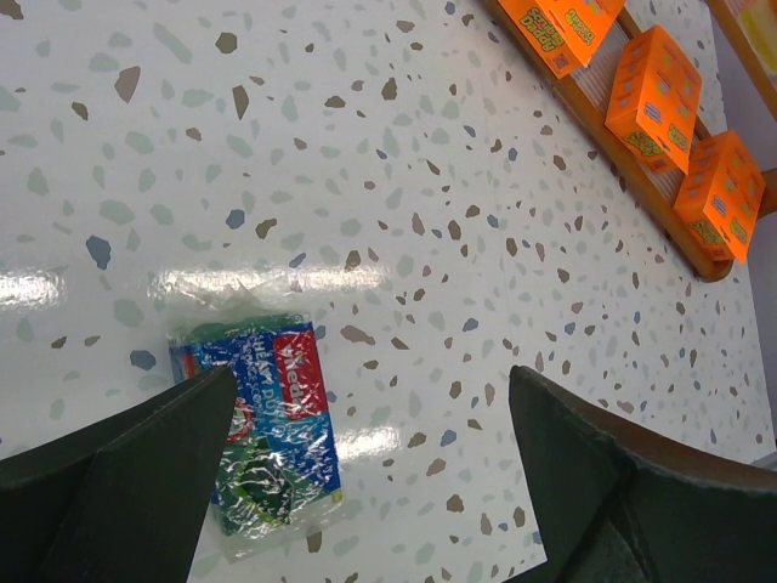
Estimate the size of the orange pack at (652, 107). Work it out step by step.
Actual size: about 15.3 cm
Edge pixels: (644, 162), (665, 32)
Apparent size = sqrt((665 - 644)^2 + (162 - 32)^2) = 132 px
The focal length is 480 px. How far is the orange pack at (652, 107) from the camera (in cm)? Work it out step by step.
Depth = focal length * actual size / apparent size = 480 * 15.3 / 132 = 55.6 cm
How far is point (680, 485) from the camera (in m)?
0.063
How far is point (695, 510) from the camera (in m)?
0.060
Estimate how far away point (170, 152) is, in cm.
32.3
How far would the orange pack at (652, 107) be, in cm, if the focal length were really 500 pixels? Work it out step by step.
Depth = focal length * actual size / apparent size = 500 * 15.3 / 132 = 58.0 cm
